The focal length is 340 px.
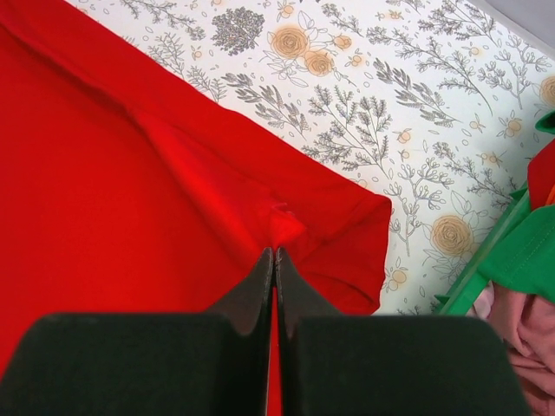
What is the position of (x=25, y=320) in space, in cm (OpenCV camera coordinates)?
(-22.5, 9.7, 30.0)

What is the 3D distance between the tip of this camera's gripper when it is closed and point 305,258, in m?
0.161

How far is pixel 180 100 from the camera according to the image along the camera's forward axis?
348 millimetres

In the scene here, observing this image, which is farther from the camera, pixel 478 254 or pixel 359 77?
pixel 359 77

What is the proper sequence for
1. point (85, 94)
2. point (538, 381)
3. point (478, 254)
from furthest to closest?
1. point (85, 94)
2. point (478, 254)
3. point (538, 381)

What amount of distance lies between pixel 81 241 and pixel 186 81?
0.191m

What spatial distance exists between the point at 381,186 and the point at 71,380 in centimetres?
32.8

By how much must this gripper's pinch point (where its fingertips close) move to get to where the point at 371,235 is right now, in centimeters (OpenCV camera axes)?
(8.7, 0.2, 16.1)

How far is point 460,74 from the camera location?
36.2 cm

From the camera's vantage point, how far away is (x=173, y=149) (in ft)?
1.078

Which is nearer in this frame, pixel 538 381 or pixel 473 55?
pixel 538 381

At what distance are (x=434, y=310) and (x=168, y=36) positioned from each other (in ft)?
1.278

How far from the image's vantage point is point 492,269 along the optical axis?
24.4 centimetres

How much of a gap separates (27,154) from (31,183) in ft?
0.103

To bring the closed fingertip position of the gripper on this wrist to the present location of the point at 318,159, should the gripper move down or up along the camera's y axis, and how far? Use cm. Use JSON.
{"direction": "up", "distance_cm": 7.2}

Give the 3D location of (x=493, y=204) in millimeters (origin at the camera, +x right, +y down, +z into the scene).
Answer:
(210, -8, 329)

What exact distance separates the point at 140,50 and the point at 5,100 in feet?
0.481

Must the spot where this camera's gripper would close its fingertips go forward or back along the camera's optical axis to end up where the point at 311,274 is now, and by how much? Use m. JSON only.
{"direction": "forward", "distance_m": 0.157}

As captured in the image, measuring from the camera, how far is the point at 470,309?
26.7 centimetres

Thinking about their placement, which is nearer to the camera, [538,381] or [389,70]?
[538,381]

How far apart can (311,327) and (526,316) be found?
275 millimetres

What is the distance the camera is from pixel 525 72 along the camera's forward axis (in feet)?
1.190

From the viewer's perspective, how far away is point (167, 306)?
0.305 meters

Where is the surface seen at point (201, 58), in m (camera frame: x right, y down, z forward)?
(-0.082, -0.165, 0.364)

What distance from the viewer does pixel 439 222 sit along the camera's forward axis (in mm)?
325

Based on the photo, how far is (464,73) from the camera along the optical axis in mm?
362

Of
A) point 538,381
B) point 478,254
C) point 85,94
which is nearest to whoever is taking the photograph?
point 538,381
